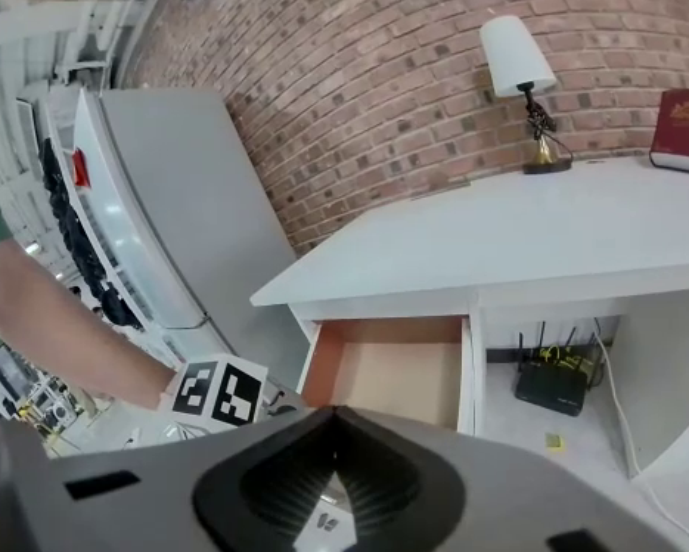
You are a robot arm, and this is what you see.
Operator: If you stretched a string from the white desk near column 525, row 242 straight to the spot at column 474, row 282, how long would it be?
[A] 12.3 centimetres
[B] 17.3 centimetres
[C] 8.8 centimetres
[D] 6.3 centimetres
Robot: [C]
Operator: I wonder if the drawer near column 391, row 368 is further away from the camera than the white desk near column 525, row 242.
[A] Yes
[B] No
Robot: [A]
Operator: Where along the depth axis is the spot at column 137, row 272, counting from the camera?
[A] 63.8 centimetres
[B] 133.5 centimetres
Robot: [A]
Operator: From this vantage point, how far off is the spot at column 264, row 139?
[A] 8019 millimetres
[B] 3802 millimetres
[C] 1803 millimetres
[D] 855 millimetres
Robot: [D]
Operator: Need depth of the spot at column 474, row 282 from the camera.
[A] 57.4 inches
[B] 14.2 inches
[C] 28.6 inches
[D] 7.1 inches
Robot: [D]
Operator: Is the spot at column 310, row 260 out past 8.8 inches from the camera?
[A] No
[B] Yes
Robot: [B]
